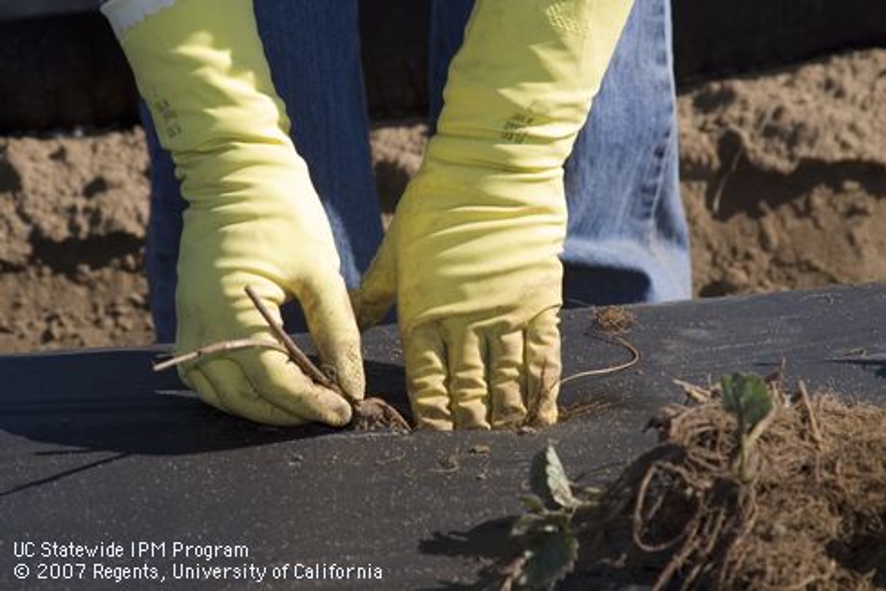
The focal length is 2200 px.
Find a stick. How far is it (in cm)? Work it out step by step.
Pixel: (217, 349)
Endpoints: (154, 364), (281, 346)
Span in pixels = √((281 − 154)² + (364 − 346)²) = 128 px
Real span ≈ 7.9 cm
Distance = focal length × real span ÷ span in pixels = 2200 × 7.9 ÷ 128 = 135.8 cm
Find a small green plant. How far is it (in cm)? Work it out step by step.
Pixel: (747, 416)
Endpoints: (745, 375), (747, 479)
Span in pixels = √((747 − 745)² + (479 − 375)²) = 104 px
Real span ≈ 5.5 cm
Distance = focal length × real span ÷ span in pixels = 2200 × 5.5 ÷ 104 = 116.3 cm
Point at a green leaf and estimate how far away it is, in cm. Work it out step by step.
Pixel: (550, 479)
Endpoints: (539, 452), (563, 506)
Span in pixels = √((563 − 539)² + (506 − 452)²) = 59 px
Real span ≈ 3.2 cm
Distance = focal length × real span ÷ span in pixels = 2200 × 3.2 ÷ 59 = 119.3 cm
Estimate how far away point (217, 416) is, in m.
1.447
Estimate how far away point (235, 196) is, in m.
1.455
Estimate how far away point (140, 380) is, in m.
1.521
